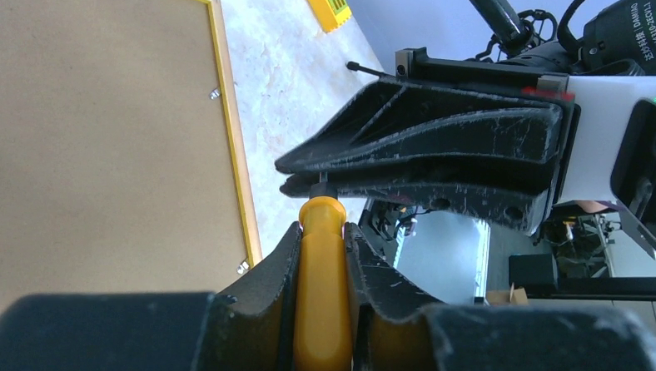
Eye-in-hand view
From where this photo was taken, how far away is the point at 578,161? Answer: I'd say 16.1 centimetres.
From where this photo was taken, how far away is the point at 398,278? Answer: I'd say 9.4 centimetres.
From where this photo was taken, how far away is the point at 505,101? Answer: I'd say 15.4 centimetres.
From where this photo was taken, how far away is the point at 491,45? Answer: I'd say 57.7 centimetres.
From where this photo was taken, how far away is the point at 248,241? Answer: I'd say 41.8 centimetres.
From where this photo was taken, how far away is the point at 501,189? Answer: I'd say 16.3 centimetres.
